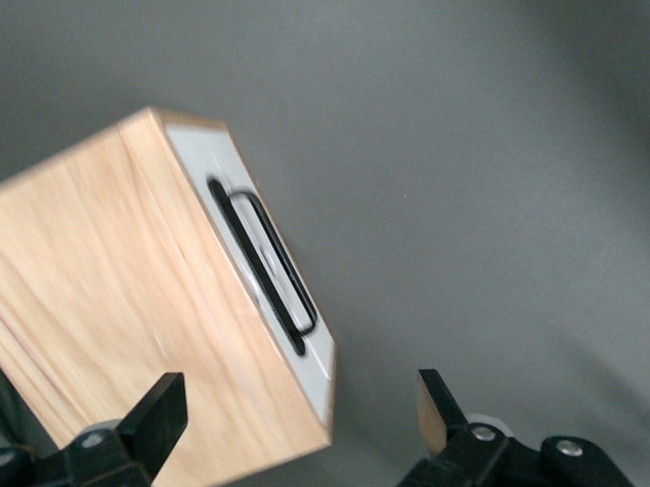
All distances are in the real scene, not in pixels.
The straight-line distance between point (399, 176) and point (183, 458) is forty-two centimetres.
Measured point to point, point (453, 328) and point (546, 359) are fifteen centimetres apart.
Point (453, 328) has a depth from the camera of fifty-eight centimetres.
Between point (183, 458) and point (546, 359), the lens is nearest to point (183, 458).
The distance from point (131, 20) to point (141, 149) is twenty-eight centimetres.
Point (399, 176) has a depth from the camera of fifty-three centimetres.
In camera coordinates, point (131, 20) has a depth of fifty centimetres.
